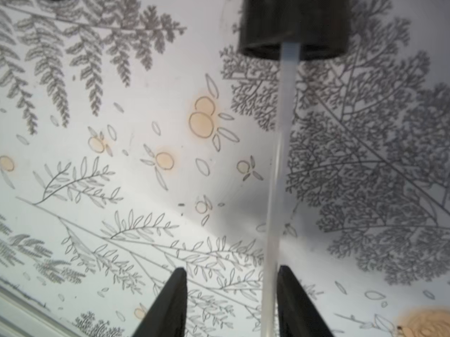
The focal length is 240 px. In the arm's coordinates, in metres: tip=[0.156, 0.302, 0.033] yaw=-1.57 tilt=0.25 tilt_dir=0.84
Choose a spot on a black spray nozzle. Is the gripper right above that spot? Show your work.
Black spray nozzle: pixel (294, 1)
Spot straight below the gripper: (238, 247)
Error right in the image ≈ 0.016 m
Error up in the image ≈ 0.091 m
Image right, in the arm's axes = (cos(yaw), sin(yaw)) = (cos(-1.57), sin(-1.57)) = (0.001, -1.000)
Image up, in the arm's axes = (-sin(yaw), cos(yaw)) = (1.000, 0.001)
Move = error right × image right + error up × image up = 0.016 × (0.001, -1.000) + 0.091 × (1.000, 0.001) = (0.091, -0.016) m
Target = tip + move = (0.156, 0.302) + (0.091, -0.016) = (0.247, 0.286) m
Length of the move = √(0.091² + (-0.016)²) = 0.092 m
Lined up (within 0.02 m)? 0.092 ≥ 0.02, so no
